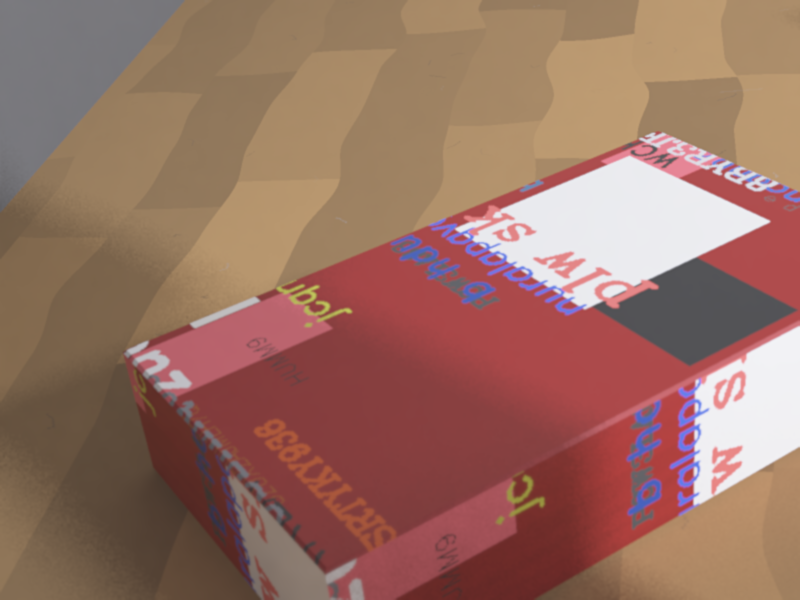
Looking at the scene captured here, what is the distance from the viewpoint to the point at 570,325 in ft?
0.947

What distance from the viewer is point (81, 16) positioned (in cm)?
51.1

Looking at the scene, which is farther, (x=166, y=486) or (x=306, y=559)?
(x=166, y=486)

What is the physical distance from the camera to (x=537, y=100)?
18.89 inches

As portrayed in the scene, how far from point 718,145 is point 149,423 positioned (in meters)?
0.223

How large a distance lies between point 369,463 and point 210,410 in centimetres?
4.1

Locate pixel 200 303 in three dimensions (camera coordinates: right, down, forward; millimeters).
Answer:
(-58, 1, 383)

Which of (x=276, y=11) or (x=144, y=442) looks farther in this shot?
(x=276, y=11)

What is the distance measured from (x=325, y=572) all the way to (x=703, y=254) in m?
0.128

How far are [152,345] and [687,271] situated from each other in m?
0.124

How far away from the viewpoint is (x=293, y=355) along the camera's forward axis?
0.952 ft

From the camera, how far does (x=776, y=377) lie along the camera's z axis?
28.3 centimetres

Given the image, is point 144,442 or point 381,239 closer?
point 144,442

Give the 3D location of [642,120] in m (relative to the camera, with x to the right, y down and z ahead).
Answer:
(0.084, -0.062, 0.456)

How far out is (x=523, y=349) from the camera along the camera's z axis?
0.283 metres

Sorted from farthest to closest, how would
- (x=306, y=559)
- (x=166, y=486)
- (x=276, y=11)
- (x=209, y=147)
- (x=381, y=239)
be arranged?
(x=276, y=11), (x=209, y=147), (x=381, y=239), (x=166, y=486), (x=306, y=559)

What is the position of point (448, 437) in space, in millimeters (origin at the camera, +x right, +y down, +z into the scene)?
(10, 27, 260)

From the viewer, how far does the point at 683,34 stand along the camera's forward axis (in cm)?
51.9

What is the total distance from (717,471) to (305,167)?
0.213 meters

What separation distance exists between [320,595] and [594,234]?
12.5cm

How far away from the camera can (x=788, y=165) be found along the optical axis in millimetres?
416

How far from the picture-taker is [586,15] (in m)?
0.548

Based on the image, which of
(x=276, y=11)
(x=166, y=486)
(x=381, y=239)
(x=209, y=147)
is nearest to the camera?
(x=166, y=486)
